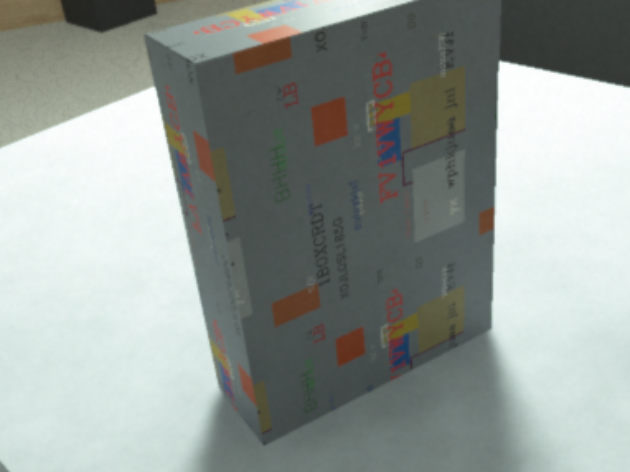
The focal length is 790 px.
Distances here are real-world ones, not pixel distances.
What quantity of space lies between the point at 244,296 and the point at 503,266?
9.60 inches

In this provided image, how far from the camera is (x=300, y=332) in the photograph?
0.41 m

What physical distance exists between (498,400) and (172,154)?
229 mm

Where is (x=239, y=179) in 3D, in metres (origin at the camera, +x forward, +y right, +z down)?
(0.354, -0.034, -0.026)

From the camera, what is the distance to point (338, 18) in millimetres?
352

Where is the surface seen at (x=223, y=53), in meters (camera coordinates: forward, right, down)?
(0.327, -0.038, -0.076)

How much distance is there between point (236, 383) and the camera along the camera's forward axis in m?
0.44

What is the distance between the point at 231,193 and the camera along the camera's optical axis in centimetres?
35.5

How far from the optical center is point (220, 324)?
1.395 feet

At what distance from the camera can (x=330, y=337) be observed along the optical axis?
16.85 inches

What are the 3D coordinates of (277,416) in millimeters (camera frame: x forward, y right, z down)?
(432, -20, 99)

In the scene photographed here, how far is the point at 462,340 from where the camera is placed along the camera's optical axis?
1.612 feet

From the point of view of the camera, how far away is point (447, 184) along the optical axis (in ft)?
1.40

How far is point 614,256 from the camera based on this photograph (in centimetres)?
55.8

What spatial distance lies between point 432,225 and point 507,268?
0.479ft
